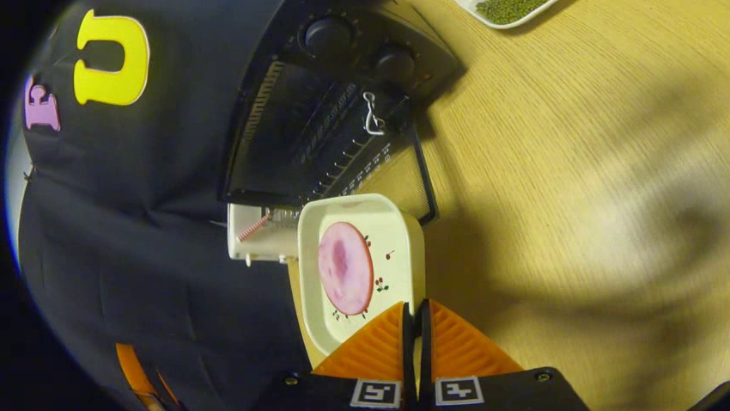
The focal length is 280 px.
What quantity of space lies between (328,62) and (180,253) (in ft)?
3.467

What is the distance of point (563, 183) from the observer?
6.07 inches

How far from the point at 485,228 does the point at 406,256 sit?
0.362 ft

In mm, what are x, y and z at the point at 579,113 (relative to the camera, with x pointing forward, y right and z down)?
(140, 149, -73)

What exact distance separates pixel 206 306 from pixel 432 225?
1.250 m

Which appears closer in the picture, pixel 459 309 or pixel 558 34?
pixel 558 34

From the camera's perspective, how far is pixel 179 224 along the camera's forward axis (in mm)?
815

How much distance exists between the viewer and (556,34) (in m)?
0.143

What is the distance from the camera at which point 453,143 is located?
248 mm

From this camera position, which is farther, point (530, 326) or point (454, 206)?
point (454, 206)

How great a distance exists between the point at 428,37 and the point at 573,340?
0.300m

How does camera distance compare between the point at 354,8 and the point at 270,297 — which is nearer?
the point at 354,8

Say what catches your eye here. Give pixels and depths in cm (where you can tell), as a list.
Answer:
- wooden table (633, 176): 10.9 cm
- black electric oven (325, 107)
- cream plate (367, 220): 18.2 cm

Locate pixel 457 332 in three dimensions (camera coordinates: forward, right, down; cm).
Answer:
(10.6, 3.8, 6.5)

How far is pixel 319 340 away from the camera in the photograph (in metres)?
0.206

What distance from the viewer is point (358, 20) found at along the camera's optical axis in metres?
0.165

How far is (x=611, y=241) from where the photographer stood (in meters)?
0.121

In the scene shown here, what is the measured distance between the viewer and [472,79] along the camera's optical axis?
0.743 feet
